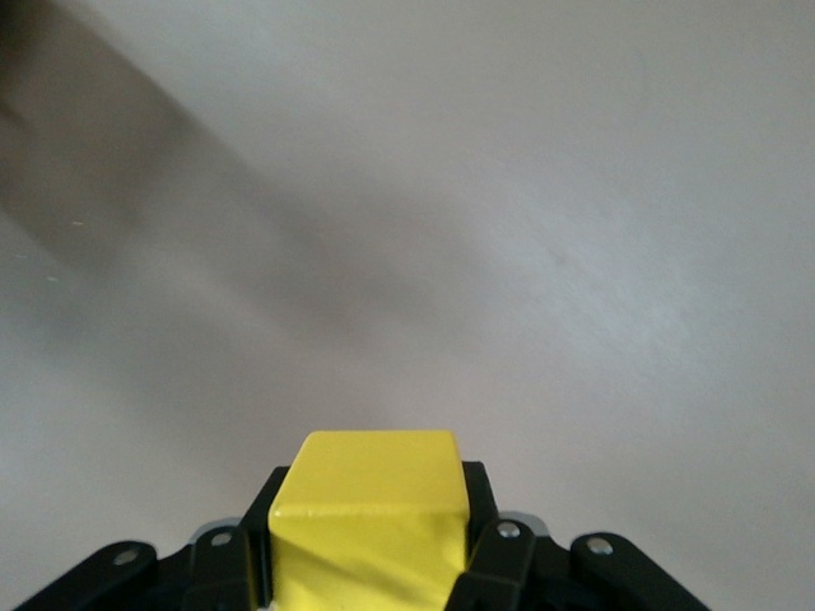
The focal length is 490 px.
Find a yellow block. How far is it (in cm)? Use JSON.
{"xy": [368, 516], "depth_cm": 12.1}
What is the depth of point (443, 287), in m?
0.39
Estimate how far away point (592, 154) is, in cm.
35.8
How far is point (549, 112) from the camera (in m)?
0.36
